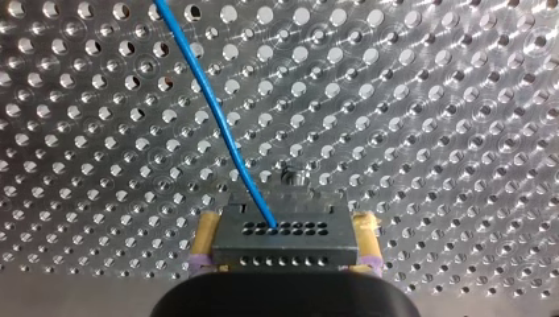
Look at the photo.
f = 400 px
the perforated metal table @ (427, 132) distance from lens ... 254 millimeters
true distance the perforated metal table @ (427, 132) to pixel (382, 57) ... 58 millimeters
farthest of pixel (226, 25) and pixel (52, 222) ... Pixel (52, 222)
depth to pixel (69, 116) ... 260 millimeters
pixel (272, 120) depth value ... 255 millimeters
